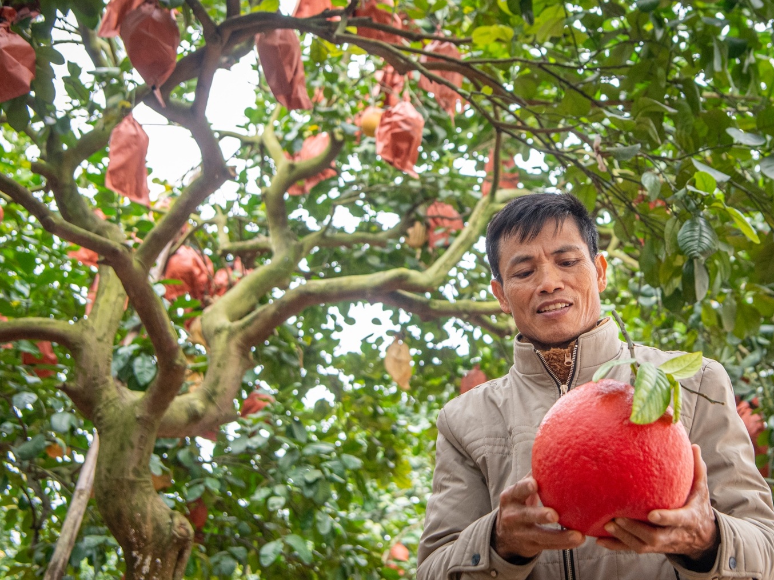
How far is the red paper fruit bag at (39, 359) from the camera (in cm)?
326.2
